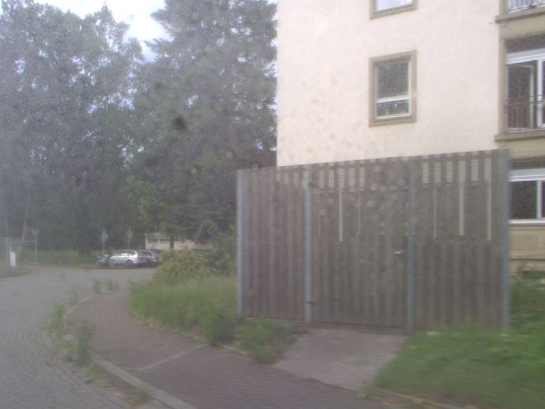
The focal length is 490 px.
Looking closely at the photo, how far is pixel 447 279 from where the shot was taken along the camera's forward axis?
7.01 metres

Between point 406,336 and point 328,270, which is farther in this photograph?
point 328,270

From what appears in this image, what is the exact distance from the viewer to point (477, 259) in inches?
276

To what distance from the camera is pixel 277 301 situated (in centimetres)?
795

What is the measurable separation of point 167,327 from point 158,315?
57 centimetres

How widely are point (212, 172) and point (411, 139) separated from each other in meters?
6.97

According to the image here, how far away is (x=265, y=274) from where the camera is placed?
8.07 meters

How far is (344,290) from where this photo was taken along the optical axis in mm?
7538

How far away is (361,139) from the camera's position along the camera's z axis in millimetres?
17378

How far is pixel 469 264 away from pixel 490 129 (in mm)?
10193

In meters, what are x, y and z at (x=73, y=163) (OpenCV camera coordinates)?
(-16.94, -3.34, 40.63)

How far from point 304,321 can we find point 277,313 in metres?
0.47

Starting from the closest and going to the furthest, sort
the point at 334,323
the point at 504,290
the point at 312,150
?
1. the point at 504,290
2. the point at 334,323
3. the point at 312,150

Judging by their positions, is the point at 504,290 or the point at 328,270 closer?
the point at 504,290

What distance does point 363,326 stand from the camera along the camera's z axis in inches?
291

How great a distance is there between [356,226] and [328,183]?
0.79 metres

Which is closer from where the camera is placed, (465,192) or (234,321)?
(465,192)

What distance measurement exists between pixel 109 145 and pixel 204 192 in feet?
98.6

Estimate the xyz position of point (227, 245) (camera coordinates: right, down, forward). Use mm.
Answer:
(-1559, 1337, 16500)

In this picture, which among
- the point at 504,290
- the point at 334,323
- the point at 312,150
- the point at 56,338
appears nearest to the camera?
the point at 504,290

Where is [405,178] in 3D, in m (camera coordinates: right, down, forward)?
(1.92, -0.35, 7.32)

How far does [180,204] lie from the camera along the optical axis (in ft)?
64.4

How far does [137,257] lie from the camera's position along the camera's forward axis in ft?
138
